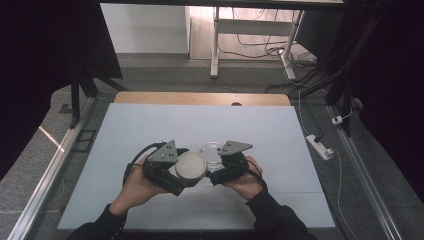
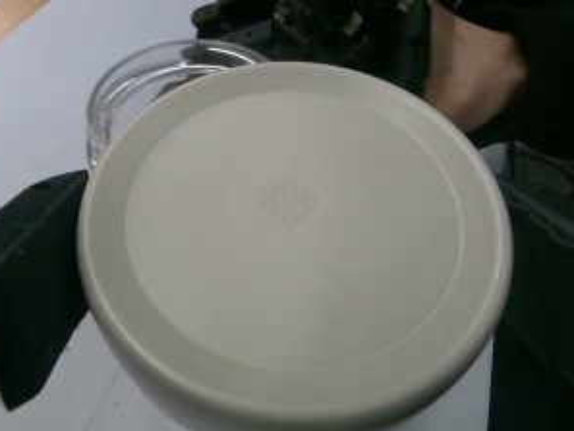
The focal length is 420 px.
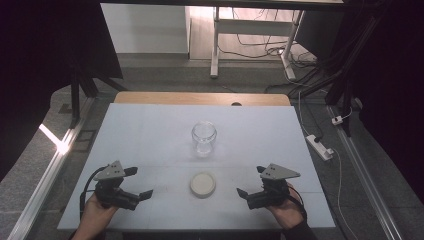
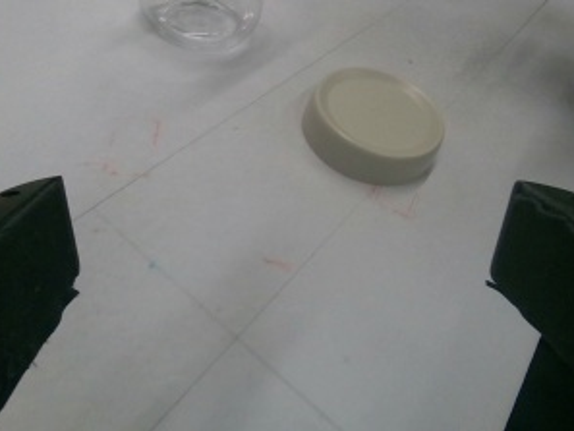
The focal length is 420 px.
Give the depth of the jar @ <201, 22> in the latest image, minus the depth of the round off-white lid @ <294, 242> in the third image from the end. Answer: 22.5 centimeters
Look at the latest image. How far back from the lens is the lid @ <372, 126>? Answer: 23.8 centimeters
